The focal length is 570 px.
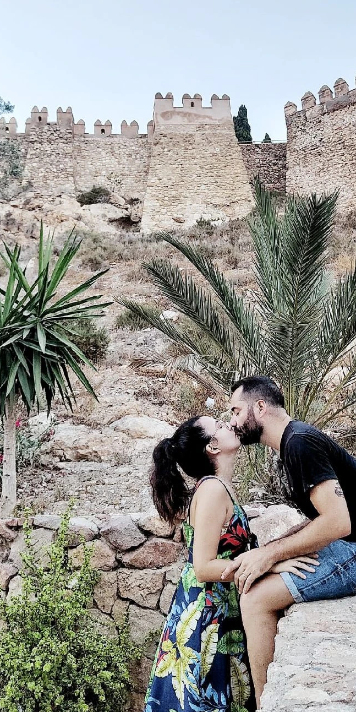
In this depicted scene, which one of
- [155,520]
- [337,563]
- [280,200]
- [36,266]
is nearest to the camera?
[337,563]

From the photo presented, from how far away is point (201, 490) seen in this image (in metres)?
2.34

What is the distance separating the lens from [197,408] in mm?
7230

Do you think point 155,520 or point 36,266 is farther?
point 36,266

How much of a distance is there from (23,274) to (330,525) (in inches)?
144

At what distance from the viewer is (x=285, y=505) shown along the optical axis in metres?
4.08

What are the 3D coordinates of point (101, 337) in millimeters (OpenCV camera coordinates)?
(-1199, -289, 8926)

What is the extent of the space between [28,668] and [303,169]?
68.1ft

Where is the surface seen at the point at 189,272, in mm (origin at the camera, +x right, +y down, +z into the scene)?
(249, -1893, 12871)

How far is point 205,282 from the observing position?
12282 millimetres

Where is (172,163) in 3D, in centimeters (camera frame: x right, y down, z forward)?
(-22, -775, 2259)

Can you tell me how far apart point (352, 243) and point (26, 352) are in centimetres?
1029

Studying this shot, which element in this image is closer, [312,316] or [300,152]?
[312,316]

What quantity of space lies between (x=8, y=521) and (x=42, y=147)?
71.7 ft

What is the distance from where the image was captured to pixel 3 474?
4.62 m

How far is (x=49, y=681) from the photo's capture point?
3177 millimetres

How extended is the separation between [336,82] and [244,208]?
218 inches

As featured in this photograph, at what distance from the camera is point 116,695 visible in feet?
11.0

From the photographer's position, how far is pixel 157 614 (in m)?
3.78

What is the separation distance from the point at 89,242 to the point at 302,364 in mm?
12516

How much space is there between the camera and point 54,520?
158 inches

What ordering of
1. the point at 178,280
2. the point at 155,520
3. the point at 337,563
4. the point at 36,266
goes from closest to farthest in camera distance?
the point at 337,563
the point at 155,520
the point at 178,280
the point at 36,266
